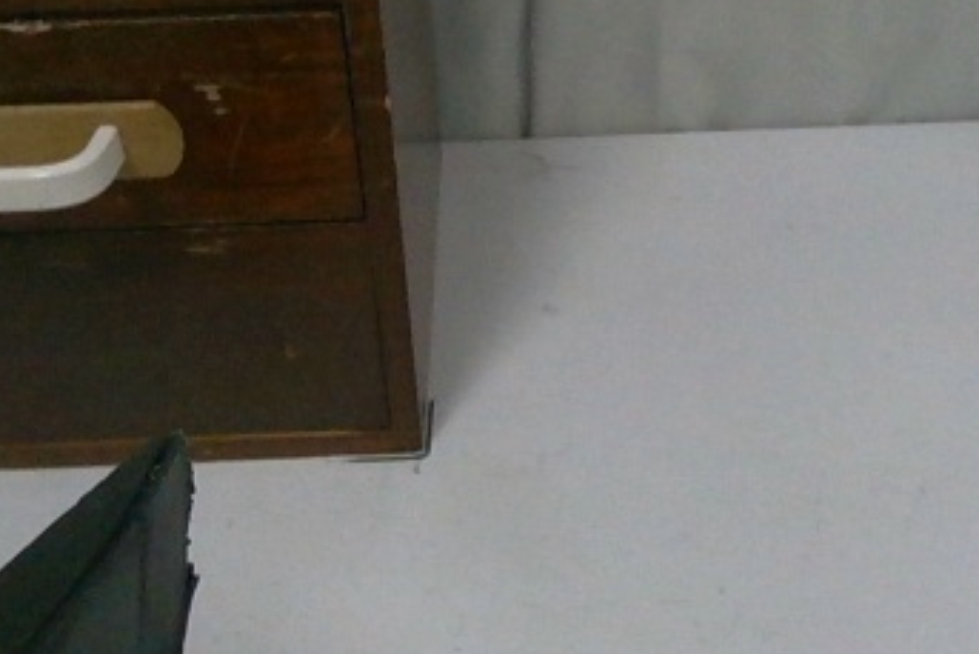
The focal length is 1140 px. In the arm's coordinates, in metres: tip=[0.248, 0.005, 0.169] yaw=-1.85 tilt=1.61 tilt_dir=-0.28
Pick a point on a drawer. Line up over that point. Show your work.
Drawer: pixel (272, 101)
Going straight down, the gripper lands: below the image
Gap right in the image ~ -0.091 m
Gap up in the image ~ 0.271 m
Image right, in the arm's axes = (cos(yaw), sin(yaw)) = (cos(-1.85), sin(-1.85)) = (-0.276, -0.961)
Image up, in the arm's axes = (-sin(yaw), cos(yaw)) = (0.961, -0.276)
Move = gap right * image right + gap up * image up = -0.091 * (-0.276, -0.961) + 0.271 * (0.961, -0.276) = (0.286, 0.013) m
Goal = tip + move = (0.248, 0.005) + (0.286, 0.013) = (0.534, 0.018) m
Length of the move = sqrt(0.286**2 + 0.013**2) = 0.286 m
Lined up before the move (within 0.02 m)? 0.286 >= 0.02, so no
